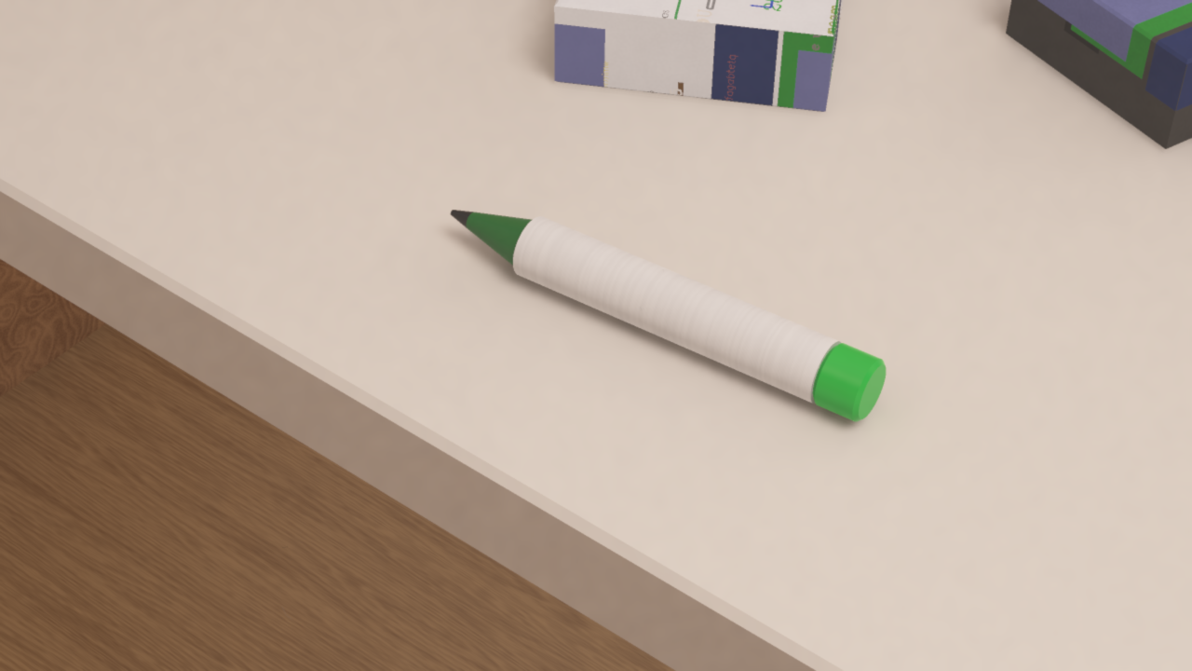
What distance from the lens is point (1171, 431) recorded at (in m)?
0.46

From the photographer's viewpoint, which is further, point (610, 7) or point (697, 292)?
point (610, 7)

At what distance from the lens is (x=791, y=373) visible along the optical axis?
461 mm

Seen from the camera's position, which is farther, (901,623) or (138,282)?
(138,282)

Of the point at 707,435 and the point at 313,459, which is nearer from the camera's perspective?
the point at 707,435

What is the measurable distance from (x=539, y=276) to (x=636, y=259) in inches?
0.95

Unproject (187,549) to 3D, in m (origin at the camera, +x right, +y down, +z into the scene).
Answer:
(-0.262, 0.137, 1.332)

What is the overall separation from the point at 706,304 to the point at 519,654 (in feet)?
2.72

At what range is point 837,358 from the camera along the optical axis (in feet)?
1.50

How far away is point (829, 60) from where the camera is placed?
0.54 meters

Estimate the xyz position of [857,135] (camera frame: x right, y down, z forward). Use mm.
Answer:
(68, -52, 544)

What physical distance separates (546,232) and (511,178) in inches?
1.73

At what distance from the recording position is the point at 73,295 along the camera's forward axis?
0.53 metres

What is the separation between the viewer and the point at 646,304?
475 millimetres

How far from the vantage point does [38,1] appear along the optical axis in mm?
586

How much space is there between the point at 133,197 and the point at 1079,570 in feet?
0.82

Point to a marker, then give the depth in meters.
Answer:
(685, 312), 0.471 meters

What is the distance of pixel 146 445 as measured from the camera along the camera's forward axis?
1400mm
